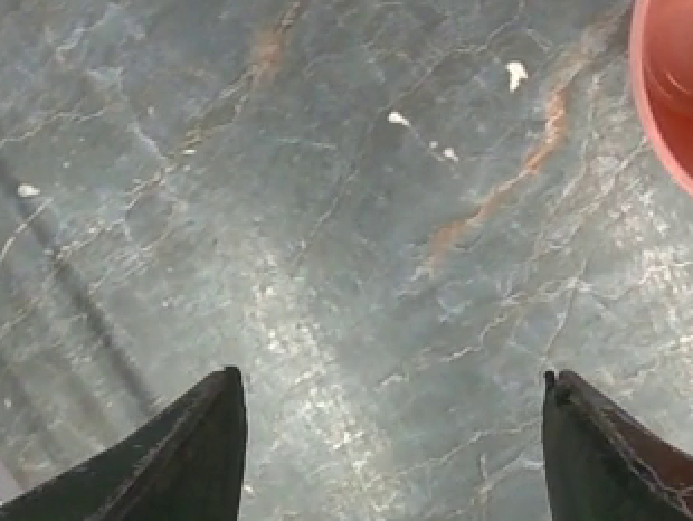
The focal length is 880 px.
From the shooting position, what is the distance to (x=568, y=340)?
347 millimetres

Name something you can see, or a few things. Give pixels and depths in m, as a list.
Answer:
- table [358,99]: 0.341 m

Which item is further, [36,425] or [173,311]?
[36,425]

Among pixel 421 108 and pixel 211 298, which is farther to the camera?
pixel 211 298

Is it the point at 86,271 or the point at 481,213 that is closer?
the point at 481,213

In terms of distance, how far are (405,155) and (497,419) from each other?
4.58 inches

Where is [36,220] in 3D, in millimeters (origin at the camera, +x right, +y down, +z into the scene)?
(-131, -17, 381)

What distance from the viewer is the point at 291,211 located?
0.36 metres

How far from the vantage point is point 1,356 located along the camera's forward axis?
1.319ft

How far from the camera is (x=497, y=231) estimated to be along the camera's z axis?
13.48 inches

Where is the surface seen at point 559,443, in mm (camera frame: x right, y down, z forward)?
(33, 28, 132)

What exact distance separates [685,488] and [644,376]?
26.7 centimetres

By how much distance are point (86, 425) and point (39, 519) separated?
33.1 centimetres

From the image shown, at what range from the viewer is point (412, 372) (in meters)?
0.36

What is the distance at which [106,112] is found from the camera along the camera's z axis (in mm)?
363

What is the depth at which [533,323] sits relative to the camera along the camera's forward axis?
1.143 feet

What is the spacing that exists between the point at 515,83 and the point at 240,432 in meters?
0.22

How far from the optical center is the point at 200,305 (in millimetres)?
376
